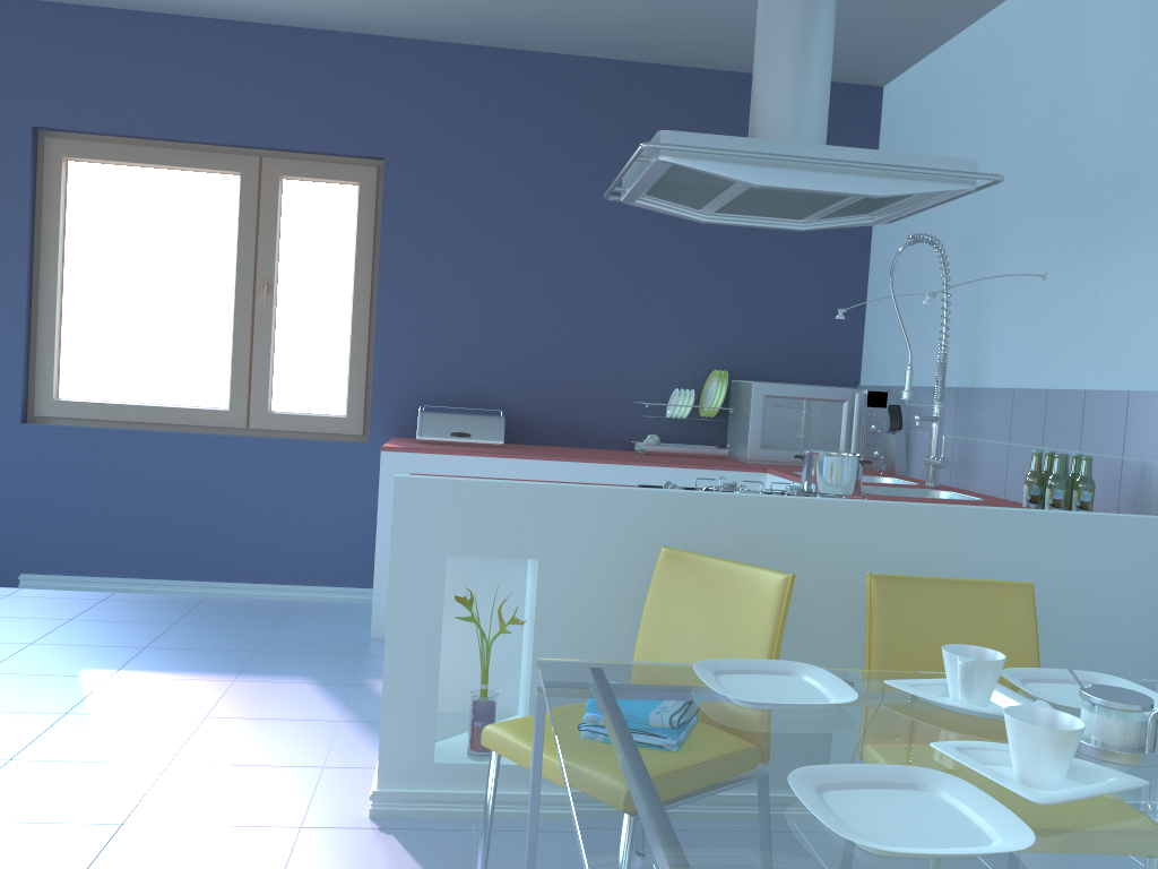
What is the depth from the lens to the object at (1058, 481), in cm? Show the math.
Edges: (1059, 452), (1056, 509)
Physical span across the line of sight ~ 15.2 cm
Span in pixels = sqrt((1059 - 1056)**2 + (509 - 452)**2) = 57 px
Focal length ~ 1000 px
Distance from the camera = focal length * physical span / span in pixels = 1000 * 15.2 / 57 = 266.7 cm
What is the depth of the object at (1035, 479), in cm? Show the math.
Edges: (1038, 449), (1032, 508)
Physical span across the line of sight ~ 16.3 cm
Span in pixels = sqrt((1038 - 1032)**2 + (508 - 449)**2) = 59 px
Distance from the camera = focal length * physical span / span in pixels = 1000 * 16.3 / 59 = 276.3 cm
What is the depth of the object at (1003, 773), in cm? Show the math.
Edges: (932, 742), (1147, 784)
Physical span across the line of sight ~ 26.9 cm
Span in pixels = sqrt((1147 - 932)**2 + (784 - 742)**2) = 219 px
Distance from the camera = focal length * physical span / span in pixels = 1000 * 26.9 / 219 = 122.8 cm
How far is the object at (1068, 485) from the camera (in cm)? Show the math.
Edges: (1067, 452), (1069, 510)
Physical span across the line of sight ~ 15.7 cm
Span in pixels = sqrt((1069 - 1067)**2 + (510 - 452)**2) = 58 px
Distance from the camera = focal length * physical span / span in pixels = 1000 * 15.7 / 58 = 270.7 cm
